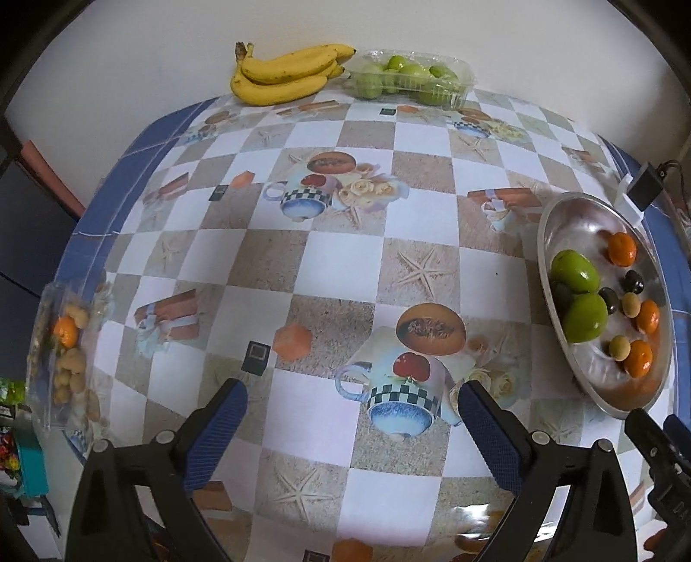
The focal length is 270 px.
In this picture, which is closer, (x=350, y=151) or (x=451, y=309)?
(x=451, y=309)

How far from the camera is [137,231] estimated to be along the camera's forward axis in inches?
10.32

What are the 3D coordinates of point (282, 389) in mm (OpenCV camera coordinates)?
(-49, 62, 181)

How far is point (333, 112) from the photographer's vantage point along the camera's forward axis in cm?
29.6

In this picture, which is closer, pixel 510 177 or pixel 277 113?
pixel 510 177

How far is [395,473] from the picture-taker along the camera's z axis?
0.155m

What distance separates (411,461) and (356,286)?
0.447 feet

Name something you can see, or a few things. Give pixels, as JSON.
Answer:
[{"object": "steel bowl", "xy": [546, 242]}]

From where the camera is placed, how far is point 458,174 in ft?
0.781

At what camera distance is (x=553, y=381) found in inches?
6.37

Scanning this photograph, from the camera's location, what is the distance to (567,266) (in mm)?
165

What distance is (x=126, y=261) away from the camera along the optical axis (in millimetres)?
247

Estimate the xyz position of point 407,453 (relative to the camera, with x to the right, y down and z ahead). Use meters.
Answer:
(0.039, 0.103, 0.159)

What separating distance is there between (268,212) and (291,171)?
58 mm

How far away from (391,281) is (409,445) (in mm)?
122

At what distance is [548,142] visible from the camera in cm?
25.8

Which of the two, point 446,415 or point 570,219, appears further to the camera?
point 570,219

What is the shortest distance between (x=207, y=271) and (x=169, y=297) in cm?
5.1
